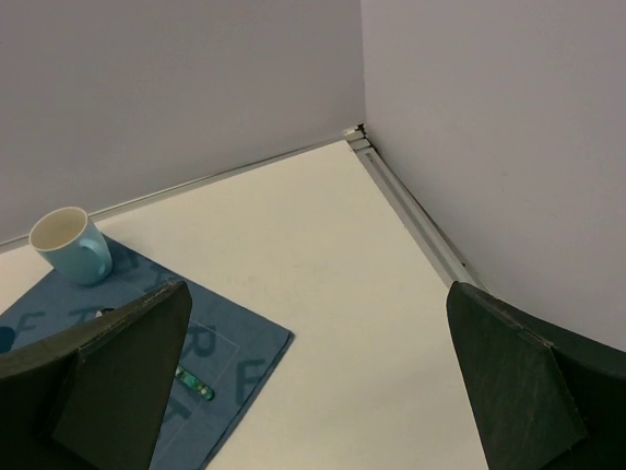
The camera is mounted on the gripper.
> Which is at less depth: pixel x=423, y=355 or pixel x=221, y=65? Reply in plain English.
Pixel x=423, y=355 is nearer.
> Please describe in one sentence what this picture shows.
Two dark gripper fingers frame a pale tabletop beside grey panels, with a light blue cup and a lettered dark blue cloth or mat on the left, on which a small green object is lying.
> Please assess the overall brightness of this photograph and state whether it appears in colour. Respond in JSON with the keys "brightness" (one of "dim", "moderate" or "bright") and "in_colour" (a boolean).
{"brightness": "dim", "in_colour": true}
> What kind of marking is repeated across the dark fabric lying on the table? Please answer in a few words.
Large capital letters
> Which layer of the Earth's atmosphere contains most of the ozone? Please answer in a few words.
The stratosphere
> I'd like the distance from the camera to the cup @ x=70, y=245. A rough figure will do. Reply in plain English.
Maybe 0.58 m.
